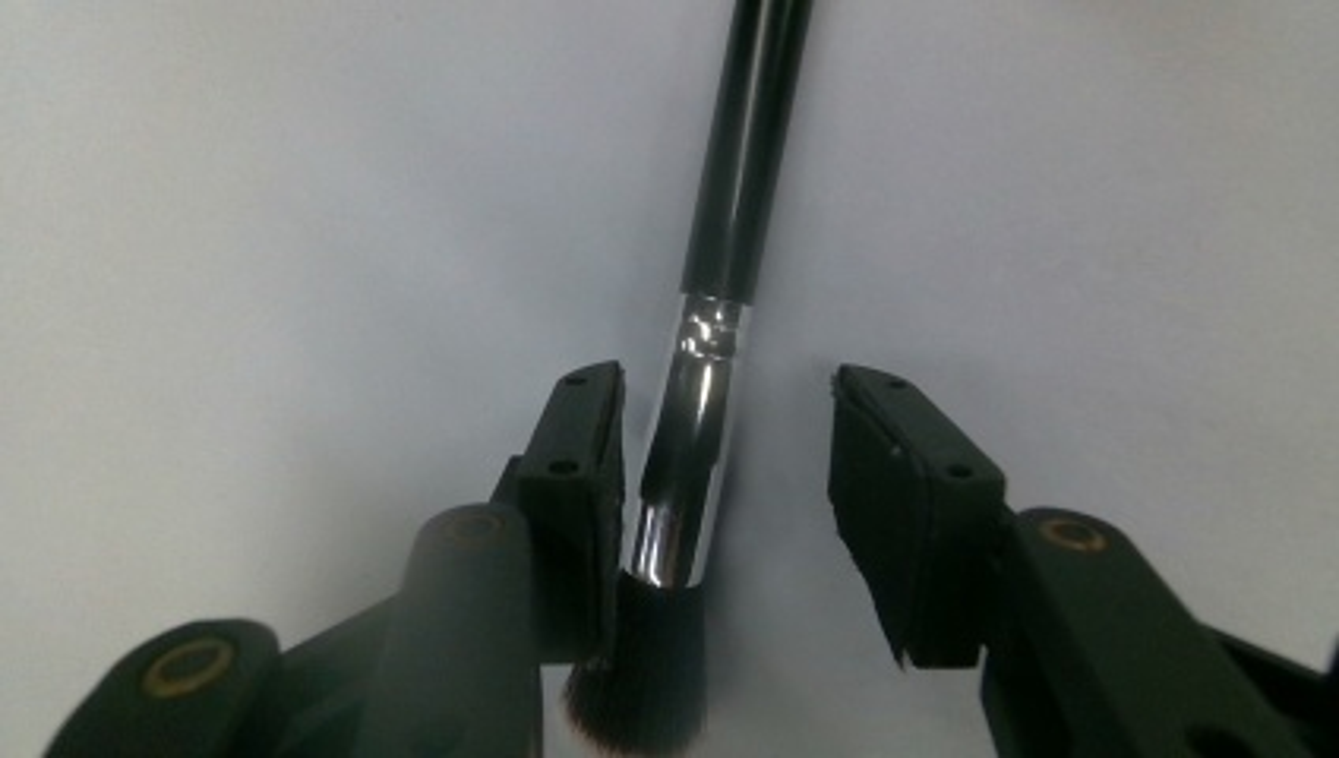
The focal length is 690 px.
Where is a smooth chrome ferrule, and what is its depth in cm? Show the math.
Location: (667, 541)
Opposite edges: (657, 586), (714, 301)
Span in pixels = √((714 − 657)² + (586 − 301)²) = 291 px
Real span ≈ 3.9 cm
Distance = focal length × real span / span in pixels = 690 × 3.9 / 291 = 9.2 cm
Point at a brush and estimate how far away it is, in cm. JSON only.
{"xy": [633, 693], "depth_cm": 9.2}
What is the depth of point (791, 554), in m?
0.12
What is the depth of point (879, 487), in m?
0.08
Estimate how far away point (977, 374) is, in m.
0.11
